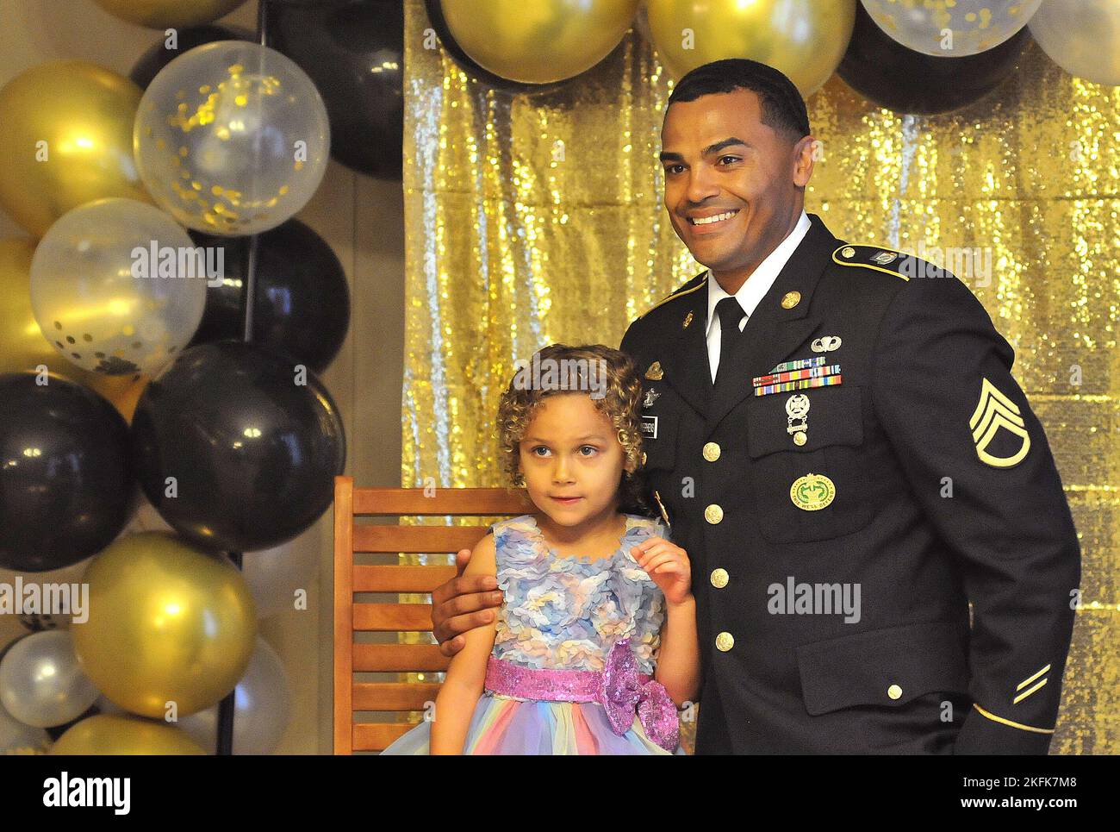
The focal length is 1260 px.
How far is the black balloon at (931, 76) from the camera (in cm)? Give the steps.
Edges: (844, 53), (1008, 77)
Physical span ≈ 31.2 cm
Apparent span = √((1008 − 844)² + (77 − 53)²) = 166 px
Distance = focal length × physical span ÷ apparent span = 1260 × 31.2 ÷ 166 = 236.8 cm
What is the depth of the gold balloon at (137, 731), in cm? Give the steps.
Edges: (48, 752), (206, 752)
Physical span ≈ 29.8 cm
Apparent span = 206 − 48 = 158 px
Distance = focal length × physical span ÷ apparent span = 1260 × 29.8 ÷ 158 = 237.6 cm
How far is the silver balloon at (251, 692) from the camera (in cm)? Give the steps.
Edges: (278, 655), (195, 740)
Physical span ≈ 25.1 cm
Apparent span = √((278 − 195)² + (740 − 655)²) = 119 px
Distance = focal length × physical span ÷ apparent span = 1260 × 25.1 ÷ 119 = 265.8 cm
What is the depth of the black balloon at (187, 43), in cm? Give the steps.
Edges: (133, 82), (249, 31)
Physical span ≈ 26.4 cm
Apparent span = √((249 − 133)² + (82 − 31)²) = 127 px
Distance = focal length × physical span ÷ apparent span = 1260 × 26.4 ÷ 127 = 261.9 cm
